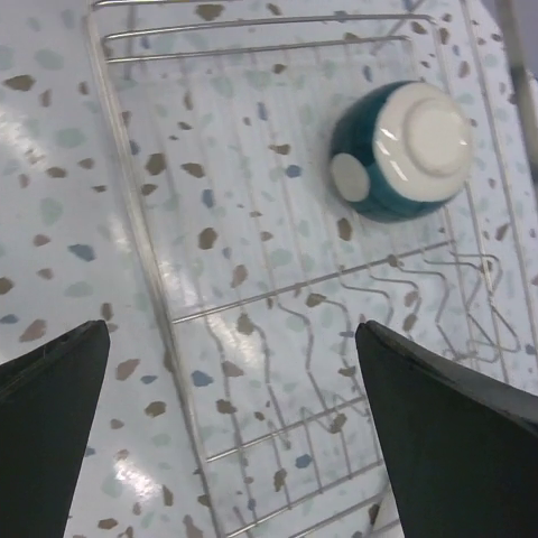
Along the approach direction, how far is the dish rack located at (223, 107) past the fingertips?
25.9cm forward.

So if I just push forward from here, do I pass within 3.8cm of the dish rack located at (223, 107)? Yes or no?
no

